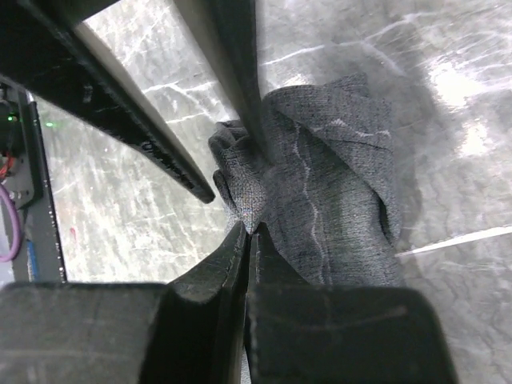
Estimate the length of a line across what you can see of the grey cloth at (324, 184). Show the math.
Actual size ≈ 8.0 cm
Edges: (221, 194), (394, 178)
Size in the image = √((394 − 221)² + (194 − 178)²) = 174 px
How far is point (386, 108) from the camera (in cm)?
14.7
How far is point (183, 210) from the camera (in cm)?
23.9
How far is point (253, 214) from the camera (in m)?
0.126
